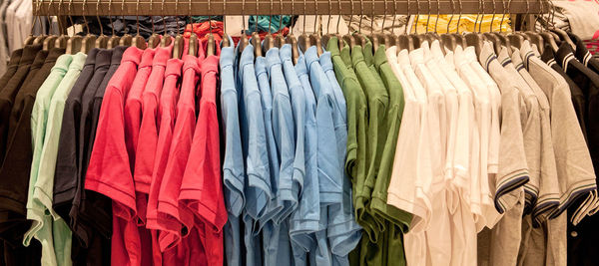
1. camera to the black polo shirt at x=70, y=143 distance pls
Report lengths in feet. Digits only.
5.6
